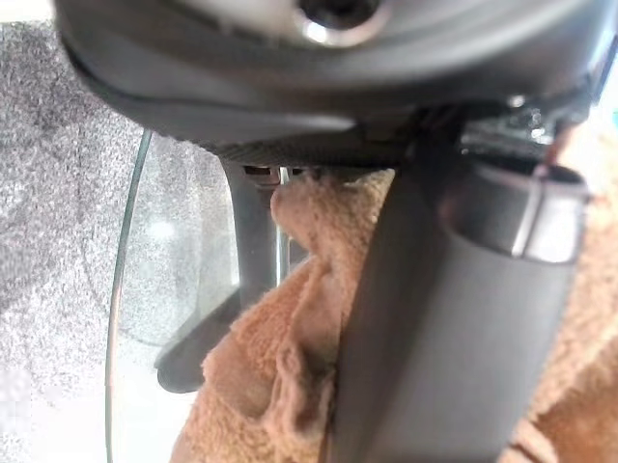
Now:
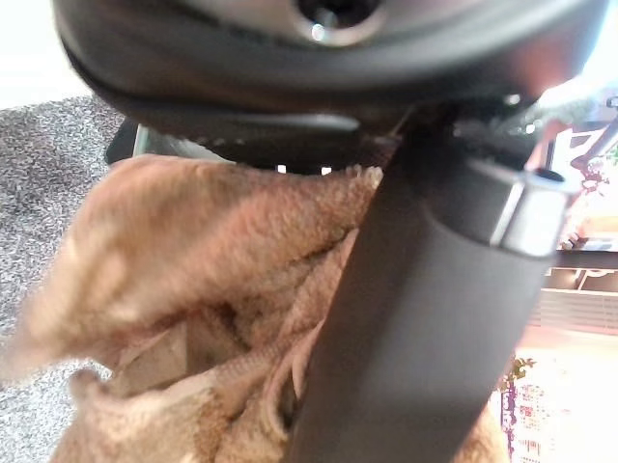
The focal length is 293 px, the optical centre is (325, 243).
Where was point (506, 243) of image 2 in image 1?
moved
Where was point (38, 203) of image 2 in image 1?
[57, 120]
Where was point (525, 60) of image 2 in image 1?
on the gripper
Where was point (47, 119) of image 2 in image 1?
hidden
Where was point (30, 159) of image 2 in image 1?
[54, 75]
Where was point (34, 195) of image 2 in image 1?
[54, 111]
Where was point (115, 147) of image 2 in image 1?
hidden
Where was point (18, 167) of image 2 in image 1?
[42, 81]
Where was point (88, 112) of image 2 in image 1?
hidden
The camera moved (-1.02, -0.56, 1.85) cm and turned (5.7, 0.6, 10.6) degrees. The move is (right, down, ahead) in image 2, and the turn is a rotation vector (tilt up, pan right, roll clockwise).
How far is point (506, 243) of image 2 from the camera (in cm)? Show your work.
Match in image 1: it moved, so can't triangulate
Depth by eye ≈ 5.3 cm
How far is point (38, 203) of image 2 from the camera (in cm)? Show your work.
Match in image 1: (57, 120)
Lens distortion: small
Without the rotation = (57, 120) rotated by (-5.7, -0.6, -10.6) degrees = (44, 202)
Parallax in x = 44 - 38 = 6 px, too small to triangulate
Depth by eye ≈ 45.3 cm
